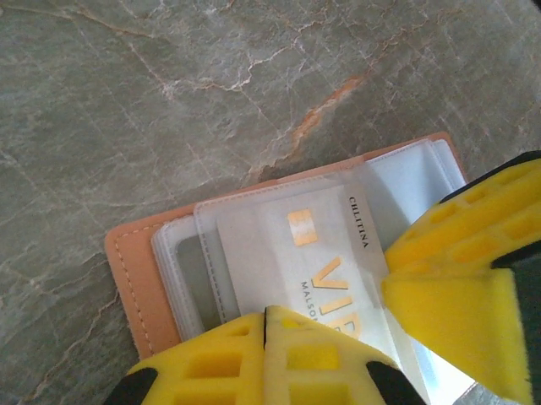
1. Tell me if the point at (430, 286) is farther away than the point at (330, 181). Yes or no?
No
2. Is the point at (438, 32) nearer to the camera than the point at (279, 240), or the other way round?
The point at (279, 240)
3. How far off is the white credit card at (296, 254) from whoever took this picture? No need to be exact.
Approx. 10cm
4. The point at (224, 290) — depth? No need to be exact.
Approx. 10cm
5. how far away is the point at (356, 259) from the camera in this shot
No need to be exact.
Approx. 11cm
